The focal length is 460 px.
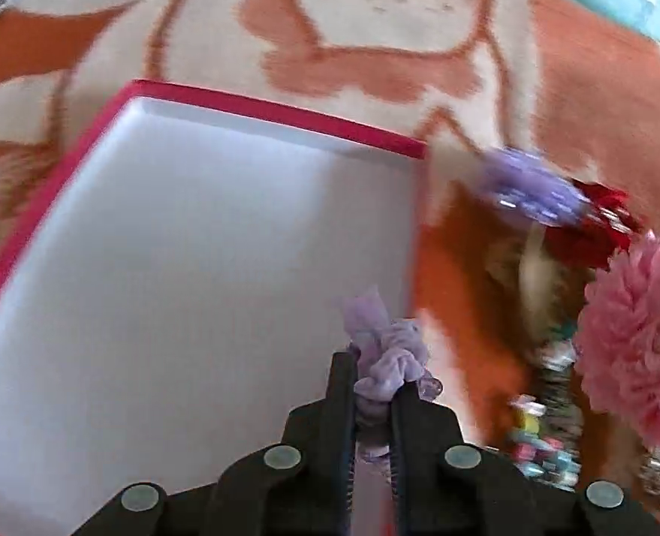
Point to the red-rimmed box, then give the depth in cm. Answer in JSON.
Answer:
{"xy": [270, 115], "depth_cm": 29.4}

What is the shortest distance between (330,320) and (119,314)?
111 millimetres

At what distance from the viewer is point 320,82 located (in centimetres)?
34.4

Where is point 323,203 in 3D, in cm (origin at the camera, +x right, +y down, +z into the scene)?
(-0.4, -3.9, 28.1)

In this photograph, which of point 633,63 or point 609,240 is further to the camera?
point 633,63

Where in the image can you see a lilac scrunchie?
(387,347)

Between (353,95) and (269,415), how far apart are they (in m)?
0.249

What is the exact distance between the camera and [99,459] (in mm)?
179

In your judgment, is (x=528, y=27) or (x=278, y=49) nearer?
(x=278, y=49)

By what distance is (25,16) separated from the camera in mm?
342

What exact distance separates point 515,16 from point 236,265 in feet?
1.252

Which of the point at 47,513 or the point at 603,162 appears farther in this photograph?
the point at 603,162

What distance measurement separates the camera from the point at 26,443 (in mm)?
172

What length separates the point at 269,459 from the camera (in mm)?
81

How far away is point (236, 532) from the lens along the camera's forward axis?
62 millimetres

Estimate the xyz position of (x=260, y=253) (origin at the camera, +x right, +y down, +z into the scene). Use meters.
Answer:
(-0.039, -0.008, 0.256)

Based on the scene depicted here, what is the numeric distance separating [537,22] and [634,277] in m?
0.372

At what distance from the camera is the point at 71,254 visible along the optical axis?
0.234 metres

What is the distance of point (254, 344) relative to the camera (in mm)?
226
